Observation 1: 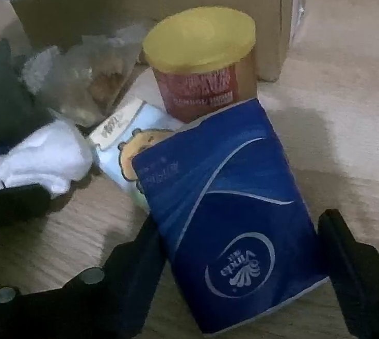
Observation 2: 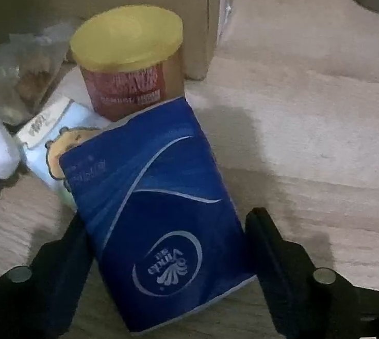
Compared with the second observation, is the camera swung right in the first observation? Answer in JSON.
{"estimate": "no"}
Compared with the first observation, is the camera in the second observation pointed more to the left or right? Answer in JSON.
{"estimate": "right"}
